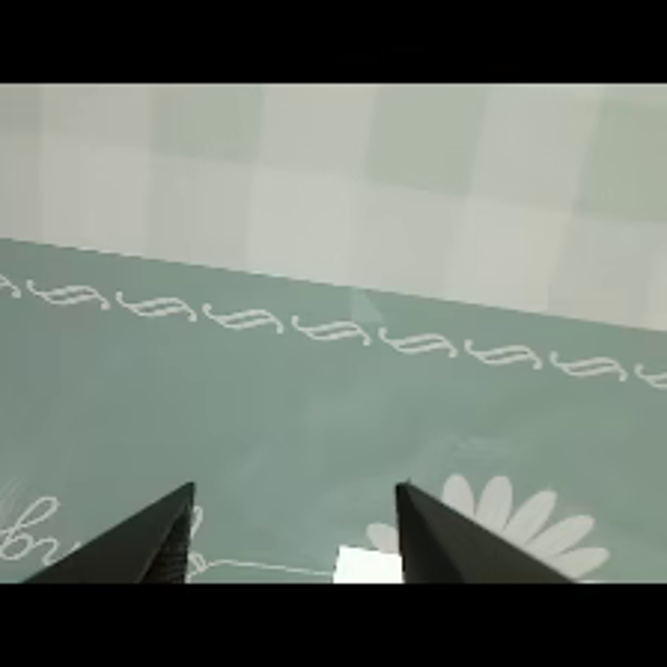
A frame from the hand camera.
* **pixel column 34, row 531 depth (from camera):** 308 millimetres
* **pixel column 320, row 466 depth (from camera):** 296 millimetres
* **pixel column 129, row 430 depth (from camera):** 292 millimetres
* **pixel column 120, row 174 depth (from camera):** 257 millimetres
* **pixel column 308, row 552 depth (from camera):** 310 millimetres
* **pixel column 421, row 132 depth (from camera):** 249 millimetres
